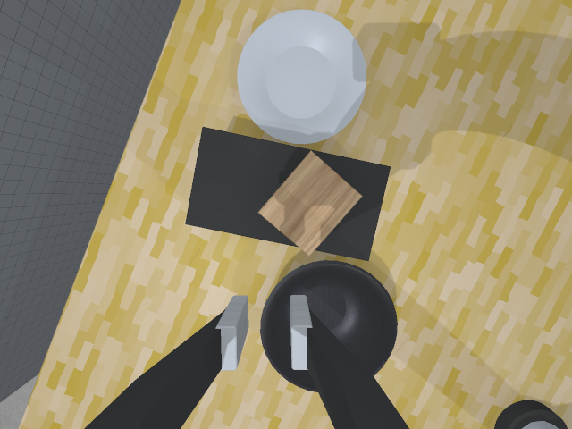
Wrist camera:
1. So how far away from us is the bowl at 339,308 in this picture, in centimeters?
Roughly 35.9 centimeters.
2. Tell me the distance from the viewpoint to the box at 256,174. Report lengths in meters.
Roughly 0.267 meters.
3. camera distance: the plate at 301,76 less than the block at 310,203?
No.
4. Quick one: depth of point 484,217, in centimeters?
Roughly 35.5 centimeters.
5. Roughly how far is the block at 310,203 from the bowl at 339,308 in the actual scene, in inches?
Roughly 7.5 inches.
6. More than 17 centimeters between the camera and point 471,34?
Yes.
